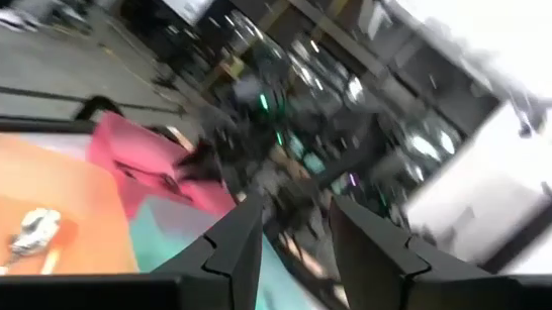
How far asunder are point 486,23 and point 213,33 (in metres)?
3.14

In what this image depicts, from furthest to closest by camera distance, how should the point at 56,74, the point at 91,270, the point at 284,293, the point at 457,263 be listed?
the point at 56,74 → the point at 284,293 → the point at 91,270 → the point at 457,263

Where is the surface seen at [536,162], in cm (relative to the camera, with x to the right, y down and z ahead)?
(320.1, 8.7, 408.5)

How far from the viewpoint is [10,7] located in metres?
2.58

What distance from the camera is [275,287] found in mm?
543

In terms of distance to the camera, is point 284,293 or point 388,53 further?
point 388,53

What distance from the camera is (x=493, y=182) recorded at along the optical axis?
169.07 inches

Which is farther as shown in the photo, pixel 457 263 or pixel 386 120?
pixel 386 120

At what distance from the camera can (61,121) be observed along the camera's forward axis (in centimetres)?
51.2

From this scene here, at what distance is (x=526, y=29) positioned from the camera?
3.22 metres

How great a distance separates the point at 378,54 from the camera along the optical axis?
15.366 ft

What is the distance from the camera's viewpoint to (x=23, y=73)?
2208 millimetres

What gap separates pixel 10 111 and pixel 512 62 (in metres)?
4.70

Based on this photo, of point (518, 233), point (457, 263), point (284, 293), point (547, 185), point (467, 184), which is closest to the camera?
point (457, 263)

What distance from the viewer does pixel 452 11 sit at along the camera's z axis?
3.63 meters

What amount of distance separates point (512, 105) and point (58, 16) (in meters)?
5.44

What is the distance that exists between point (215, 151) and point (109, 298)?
0.53m

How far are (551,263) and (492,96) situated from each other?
7.244 feet

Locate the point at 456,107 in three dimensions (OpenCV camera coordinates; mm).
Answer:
(2537, -669, 4653)

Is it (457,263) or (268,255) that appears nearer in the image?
(457,263)

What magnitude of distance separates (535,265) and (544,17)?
252.7 centimetres

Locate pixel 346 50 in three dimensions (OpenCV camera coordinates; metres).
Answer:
(1.004, -1.493, 4.708)

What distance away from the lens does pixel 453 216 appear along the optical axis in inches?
173.96
